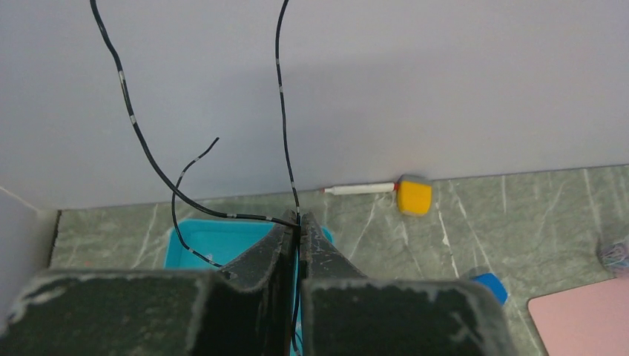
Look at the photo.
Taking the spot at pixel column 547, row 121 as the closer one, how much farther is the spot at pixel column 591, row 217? about 11cm
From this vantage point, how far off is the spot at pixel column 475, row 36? about 24cm
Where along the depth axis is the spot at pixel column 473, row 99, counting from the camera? about 31cm
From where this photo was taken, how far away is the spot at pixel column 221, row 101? about 27cm
